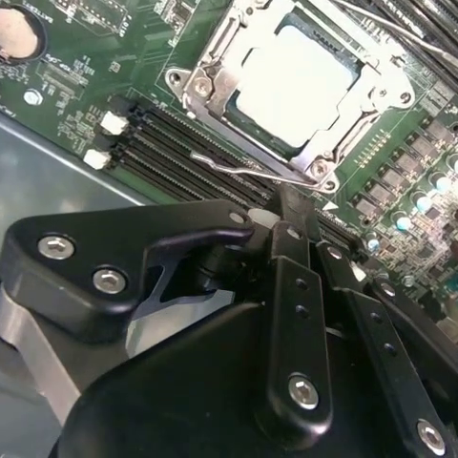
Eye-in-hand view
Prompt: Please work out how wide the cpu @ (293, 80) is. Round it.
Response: roughly 0.05 m

